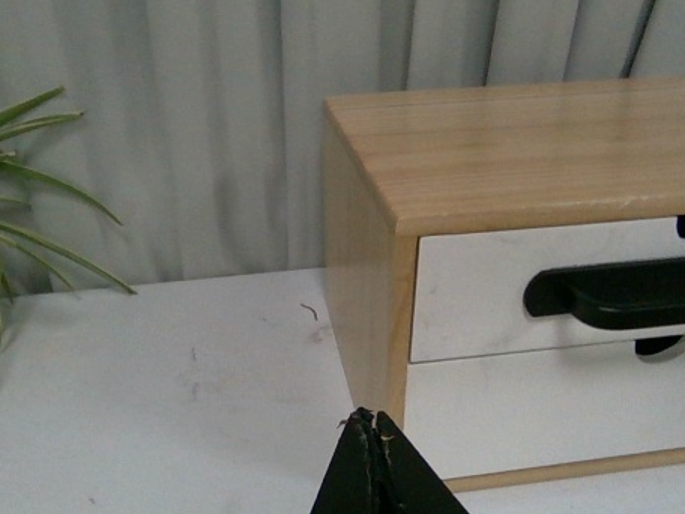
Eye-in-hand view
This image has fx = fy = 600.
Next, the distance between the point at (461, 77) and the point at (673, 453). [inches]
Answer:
14.2 in
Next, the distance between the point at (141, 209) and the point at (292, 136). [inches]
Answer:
6.6 in
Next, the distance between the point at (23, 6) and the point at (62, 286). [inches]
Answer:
10.7 in
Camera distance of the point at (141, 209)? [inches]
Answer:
23.3 in
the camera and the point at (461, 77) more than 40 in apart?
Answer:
No
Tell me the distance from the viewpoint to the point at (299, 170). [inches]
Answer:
23.3 in
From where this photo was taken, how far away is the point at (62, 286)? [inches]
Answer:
24.0 in
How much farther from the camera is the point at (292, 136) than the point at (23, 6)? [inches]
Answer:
3.7 in
